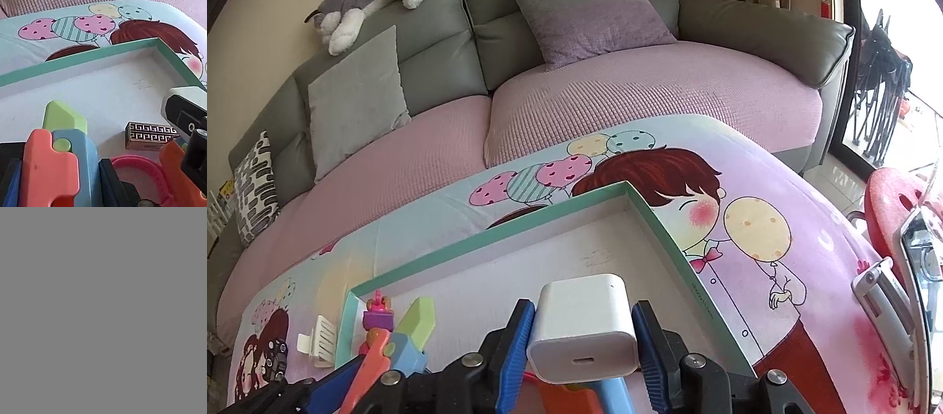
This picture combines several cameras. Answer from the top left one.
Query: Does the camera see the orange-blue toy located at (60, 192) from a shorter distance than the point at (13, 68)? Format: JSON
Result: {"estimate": true}
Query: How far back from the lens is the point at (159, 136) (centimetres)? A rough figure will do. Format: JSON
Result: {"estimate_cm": 20}
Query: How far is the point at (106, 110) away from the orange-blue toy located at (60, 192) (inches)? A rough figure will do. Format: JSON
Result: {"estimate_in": 5}
